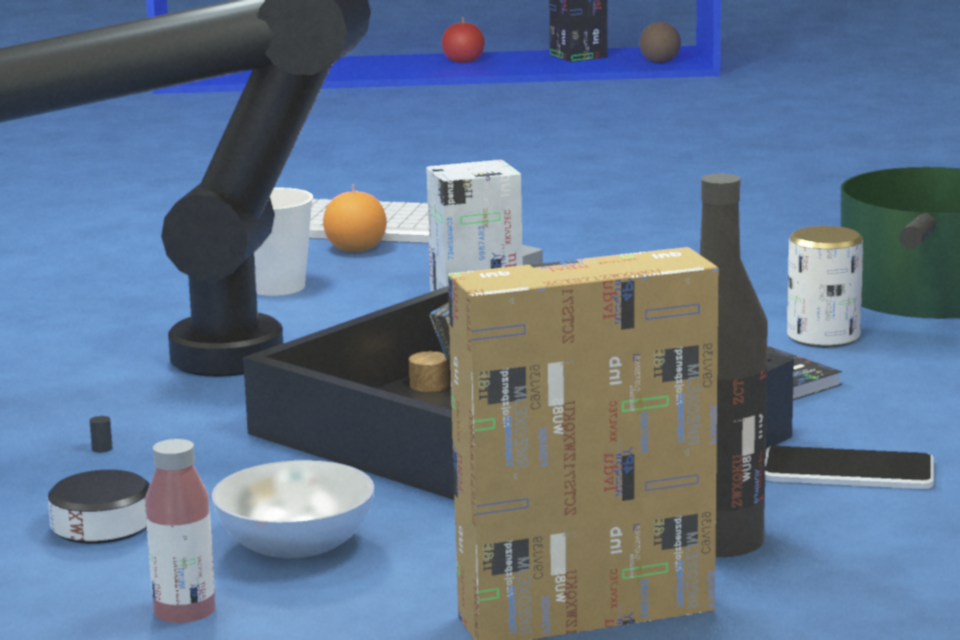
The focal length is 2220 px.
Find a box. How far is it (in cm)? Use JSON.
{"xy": [473, 218], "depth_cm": 231.3}
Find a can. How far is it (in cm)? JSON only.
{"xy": [98, 506], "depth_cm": 181.2}
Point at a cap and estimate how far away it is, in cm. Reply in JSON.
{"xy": [101, 434], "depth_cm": 201.4}
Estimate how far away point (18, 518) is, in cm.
187.8
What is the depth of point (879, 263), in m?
2.343
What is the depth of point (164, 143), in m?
3.181
